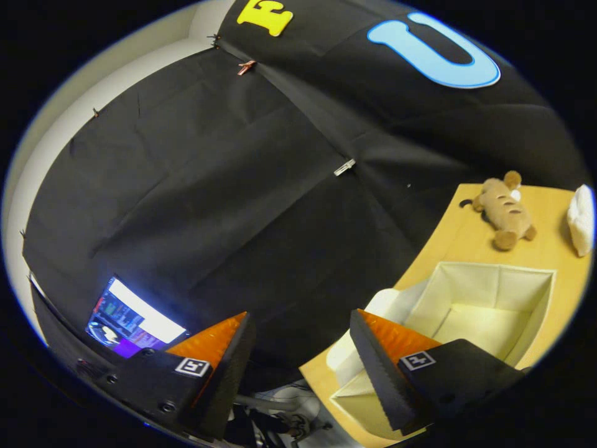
Question: depth check: the spot at (336, 227) beyond the spot at (436, 294)?
Answer: yep

Question: Please report the distance between the lens and the spot at (206, 237).
Answer: about 0.691 meters

Question: Distance of the spot at (203, 284) relative to the spot at (331, 325)?
Answer: about 0.596 meters

